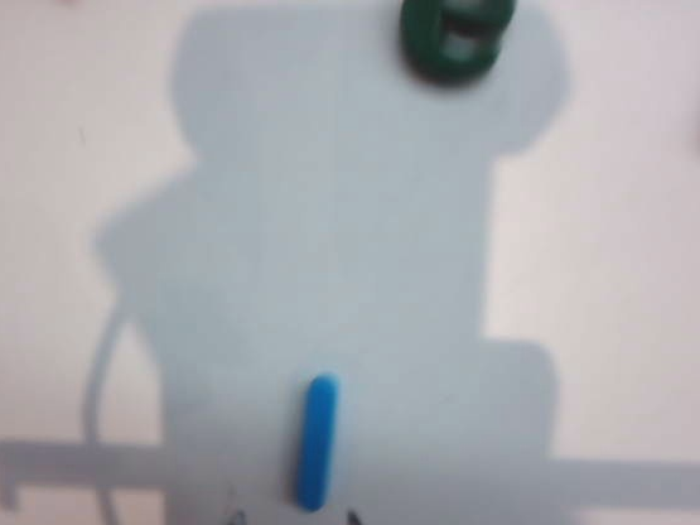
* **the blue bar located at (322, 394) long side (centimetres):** 3
